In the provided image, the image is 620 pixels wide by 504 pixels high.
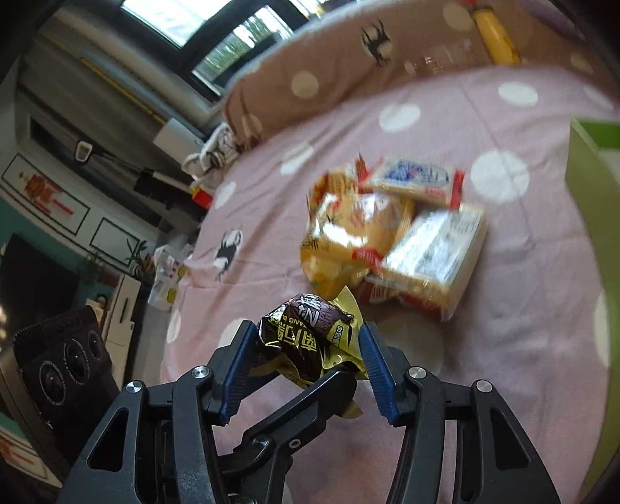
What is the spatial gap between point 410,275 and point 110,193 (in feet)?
8.75

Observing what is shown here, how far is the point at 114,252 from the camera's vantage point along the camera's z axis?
1.72 metres

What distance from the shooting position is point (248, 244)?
1.133 ft

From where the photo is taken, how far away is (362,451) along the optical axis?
0.14m

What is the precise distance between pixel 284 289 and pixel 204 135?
126.0 centimetres

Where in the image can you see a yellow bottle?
(497,42)

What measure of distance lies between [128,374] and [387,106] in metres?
2.38

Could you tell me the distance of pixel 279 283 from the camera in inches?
11.10

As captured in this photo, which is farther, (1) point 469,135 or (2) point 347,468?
(1) point 469,135

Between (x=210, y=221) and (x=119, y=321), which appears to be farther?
(x=119, y=321)

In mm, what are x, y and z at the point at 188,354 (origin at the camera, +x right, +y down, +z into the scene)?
(-189, 141, 322)

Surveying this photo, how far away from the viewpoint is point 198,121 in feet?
3.44

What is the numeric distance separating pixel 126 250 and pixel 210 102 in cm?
163.0

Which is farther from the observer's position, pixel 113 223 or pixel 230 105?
pixel 113 223

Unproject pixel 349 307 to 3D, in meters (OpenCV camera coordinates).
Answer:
(0.024, 0.025, 0.137)

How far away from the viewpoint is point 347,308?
0.449ft

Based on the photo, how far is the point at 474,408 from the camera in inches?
2.14

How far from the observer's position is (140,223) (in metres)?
2.01
